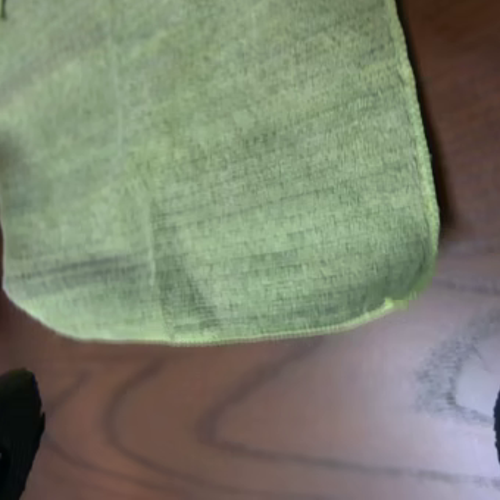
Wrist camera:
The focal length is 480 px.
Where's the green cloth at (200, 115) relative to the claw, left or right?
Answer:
My answer: left.
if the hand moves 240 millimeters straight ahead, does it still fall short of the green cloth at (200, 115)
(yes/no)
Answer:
no
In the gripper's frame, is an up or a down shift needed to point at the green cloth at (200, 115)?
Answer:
Move up.
